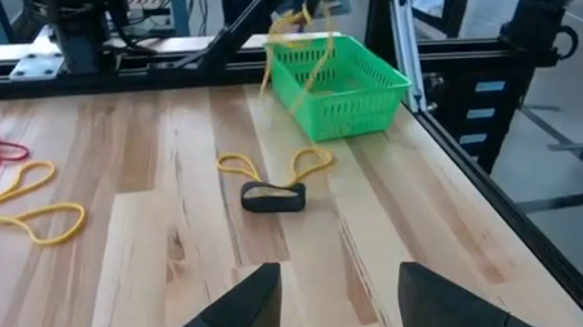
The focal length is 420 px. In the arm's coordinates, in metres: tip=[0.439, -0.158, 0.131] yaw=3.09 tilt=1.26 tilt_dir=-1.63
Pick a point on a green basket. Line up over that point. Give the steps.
Green basket: at (348, 104)
Where the gripper would land: below the image
Offset right in the image ≈ 0.030 m
Offset up in the image ≈ 0.308 m
Image right, in the arm's axes = (cos(yaw), sin(yaw)) = (cos(3.09), sin(3.09)) = (-0.999, 0.052)
Image up, in the arm's axes = (-sin(yaw), cos(yaw)) = (-0.052, -0.999)
Move = offset right · image right + offset up · image up = 0.030 · (-0.999, 0.052) + 0.308 · (-0.052, -0.999) = (-0.046, -0.306) m
Target = tip + move = (0.439, -0.158) + (-0.046, -0.306) = (0.393, -0.464) m
Length of the move = √((-0.046)² + (-0.306)²) = 0.309 m
Already lined up (within 0.02 m)? 0.309 ≥ 0.02, so no
